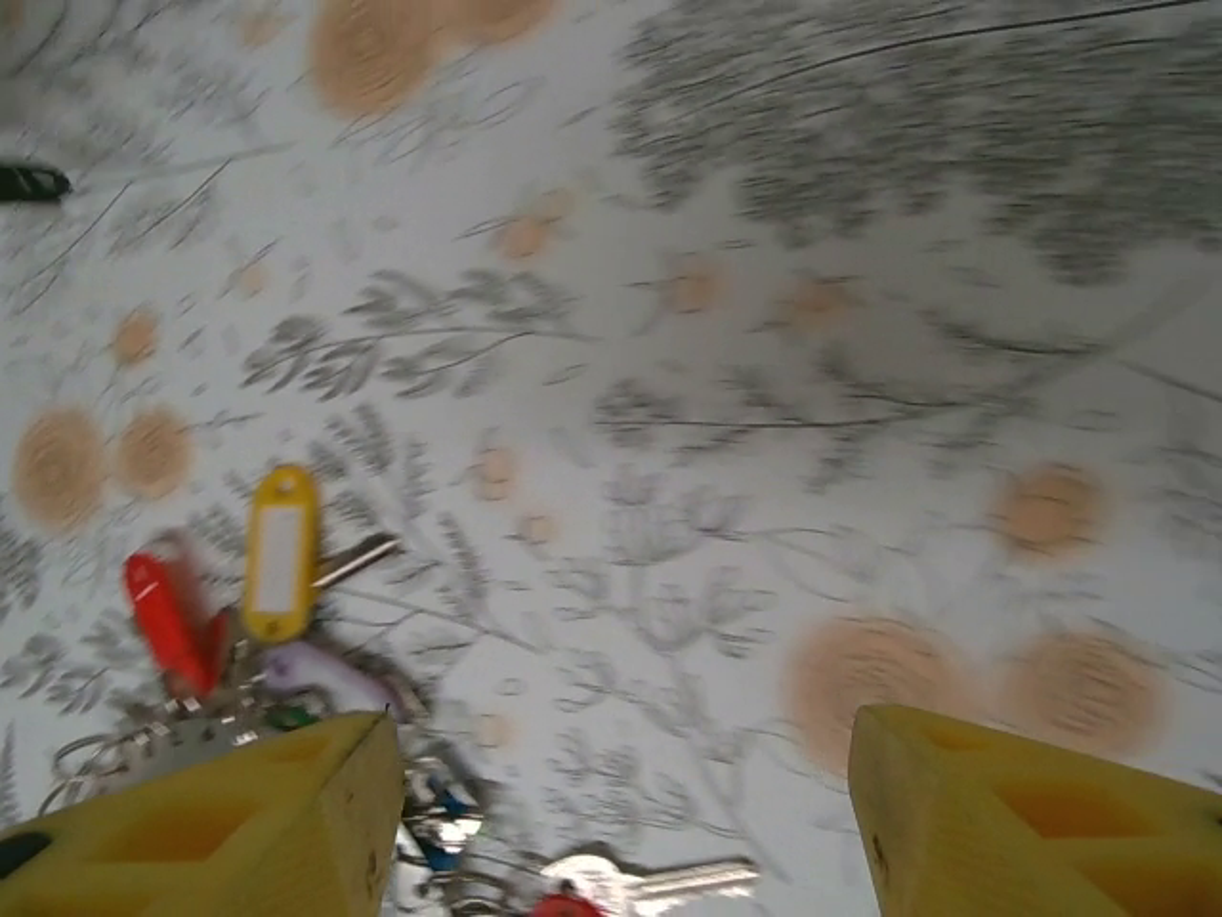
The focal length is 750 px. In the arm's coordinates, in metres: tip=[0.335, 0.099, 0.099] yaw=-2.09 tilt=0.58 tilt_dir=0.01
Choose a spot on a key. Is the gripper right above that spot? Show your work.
Key: pixel (732, 883)
Where the gripper would land: (739, 627)
Offset right in the picture ≈ -0.003 m
Offset up in the picture ≈ -0.061 m
Picture right, in the arm's axes = (cos(yaw), sin(yaw)) = (cos(-2.09), sin(-2.09)) = (-0.496, -0.868)
Picture up, in the arm's axes = (-sin(yaw), cos(yaw)) = (0.868, -0.496)
Move = offset right * picture right + offset up * picture up = -0.003 * (-0.496, -0.868) + (-0.061) * (0.868, -0.496) = (-0.051, 0.033) m
Target = tip + move = (0.335, 0.099) + (-0.051, 0.033) = (0.284, 0.132) m
Length of the move = sqrt((-0.051)^2 + 0.033^2) = 0.061 m
Lined up (within 0.02 m)? 0.061 >= 0.02, so no
